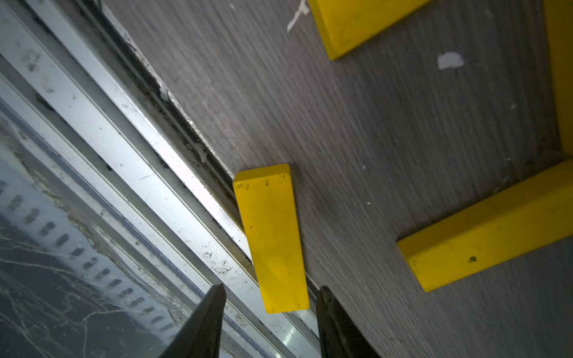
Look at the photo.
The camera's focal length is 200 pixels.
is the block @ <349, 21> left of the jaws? no
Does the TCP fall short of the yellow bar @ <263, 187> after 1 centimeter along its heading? yes
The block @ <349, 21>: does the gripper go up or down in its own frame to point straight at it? up
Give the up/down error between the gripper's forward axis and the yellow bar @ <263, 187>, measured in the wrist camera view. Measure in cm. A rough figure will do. 4 up
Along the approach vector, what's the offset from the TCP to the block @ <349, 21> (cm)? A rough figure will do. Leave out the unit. 3
